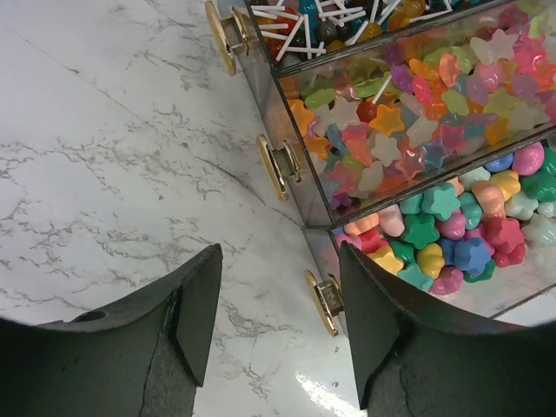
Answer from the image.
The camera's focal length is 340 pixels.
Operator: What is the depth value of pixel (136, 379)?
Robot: The camera is 6.4 cm from pixel (136, 379).
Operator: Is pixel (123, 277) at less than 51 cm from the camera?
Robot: Yes.
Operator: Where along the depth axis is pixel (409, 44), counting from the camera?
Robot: Somewhere near 21.1 cm.
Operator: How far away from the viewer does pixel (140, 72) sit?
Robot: It's roughly 21.8 cm from the lens.
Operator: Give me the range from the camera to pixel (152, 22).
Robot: Roughly 22.1 cm from the viewpoint.
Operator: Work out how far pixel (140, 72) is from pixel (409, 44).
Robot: Best guess: 17.2 cm.
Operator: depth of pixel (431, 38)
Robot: 21.0 cm or so.
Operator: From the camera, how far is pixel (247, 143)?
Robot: That's 22.5 cm.
